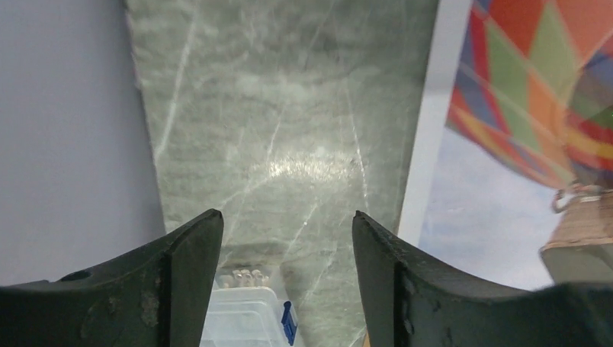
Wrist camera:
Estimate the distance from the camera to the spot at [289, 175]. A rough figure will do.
25cm
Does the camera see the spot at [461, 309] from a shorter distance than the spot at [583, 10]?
Yes
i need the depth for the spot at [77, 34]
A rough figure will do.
20cm
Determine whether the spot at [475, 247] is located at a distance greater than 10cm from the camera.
Yes
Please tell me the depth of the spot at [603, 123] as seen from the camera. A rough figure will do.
20cm
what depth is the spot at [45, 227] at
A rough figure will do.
19cm
